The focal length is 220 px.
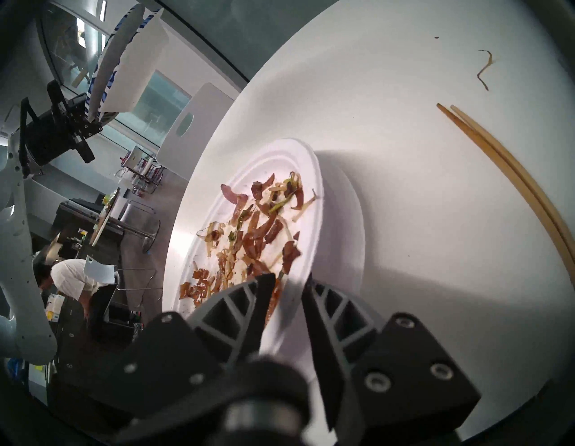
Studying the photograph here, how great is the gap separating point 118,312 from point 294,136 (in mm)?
2828

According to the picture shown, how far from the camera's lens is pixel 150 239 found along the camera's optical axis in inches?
130.85

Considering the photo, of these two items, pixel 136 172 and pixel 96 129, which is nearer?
pixel 96 129

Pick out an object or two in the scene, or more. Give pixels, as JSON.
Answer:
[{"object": "white plates", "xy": [289, 155]}]

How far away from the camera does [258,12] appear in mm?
716

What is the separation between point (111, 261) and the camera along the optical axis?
10.804 ft

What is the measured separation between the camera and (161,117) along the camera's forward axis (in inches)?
117.67

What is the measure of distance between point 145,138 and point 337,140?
4470mm

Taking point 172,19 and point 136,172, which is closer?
point 172,19

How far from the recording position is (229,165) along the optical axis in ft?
1.339

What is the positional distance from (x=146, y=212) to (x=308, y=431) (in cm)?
468.8

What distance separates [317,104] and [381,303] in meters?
0.267

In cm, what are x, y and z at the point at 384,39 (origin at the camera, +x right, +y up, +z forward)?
(13.9, 24.8, 26.1)

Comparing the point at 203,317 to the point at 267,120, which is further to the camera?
the point at 267,120

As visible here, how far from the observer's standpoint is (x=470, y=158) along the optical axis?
133 millimetres

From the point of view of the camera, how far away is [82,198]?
4457 millimetres

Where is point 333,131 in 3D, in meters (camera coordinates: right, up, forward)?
(0.057, 0.099, 0.245)

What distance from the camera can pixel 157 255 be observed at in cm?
294.4
